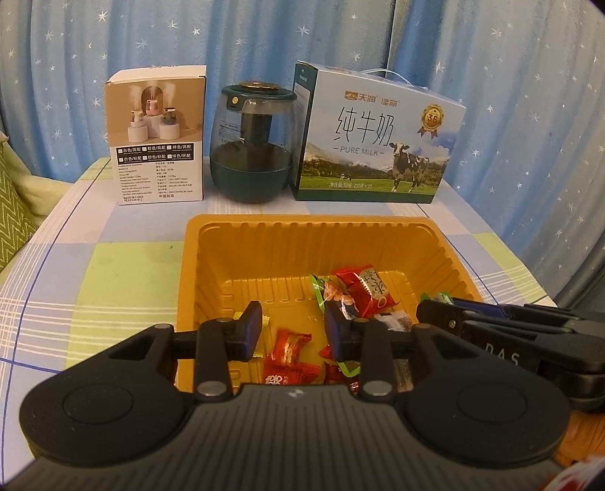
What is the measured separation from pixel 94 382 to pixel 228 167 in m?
0.342

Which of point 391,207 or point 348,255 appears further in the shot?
point 391,207

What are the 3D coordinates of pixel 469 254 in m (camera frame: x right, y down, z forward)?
(0.285, 0.026, 0.397)

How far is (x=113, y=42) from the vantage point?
49.5 centimetres

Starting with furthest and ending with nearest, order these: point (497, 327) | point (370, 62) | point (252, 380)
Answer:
1. point (370, 62)
2. point (252, 380)
3. point (497, 327)

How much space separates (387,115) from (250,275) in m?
0.296

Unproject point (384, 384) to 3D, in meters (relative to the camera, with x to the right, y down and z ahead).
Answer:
(0.022, 0.036, 0.060)

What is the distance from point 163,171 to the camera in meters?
0.353

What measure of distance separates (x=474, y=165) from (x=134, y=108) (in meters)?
0.767

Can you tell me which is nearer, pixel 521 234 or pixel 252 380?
pixel 252 380

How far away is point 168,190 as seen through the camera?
0.373 metres

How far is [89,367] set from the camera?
5.6cm

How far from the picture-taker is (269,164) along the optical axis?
37.4 cm

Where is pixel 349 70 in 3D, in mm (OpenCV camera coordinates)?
(80, -249, 360)

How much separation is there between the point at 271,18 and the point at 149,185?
46.7 centimetres

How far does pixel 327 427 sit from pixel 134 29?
838mm

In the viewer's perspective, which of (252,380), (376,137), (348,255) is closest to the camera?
(252,380)

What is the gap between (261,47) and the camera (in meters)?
0.537

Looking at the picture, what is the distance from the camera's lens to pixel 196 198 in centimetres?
39.4

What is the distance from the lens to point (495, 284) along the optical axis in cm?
35.0

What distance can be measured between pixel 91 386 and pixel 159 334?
0.036m

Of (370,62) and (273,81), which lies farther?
(273,81)

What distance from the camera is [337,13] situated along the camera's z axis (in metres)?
0.422
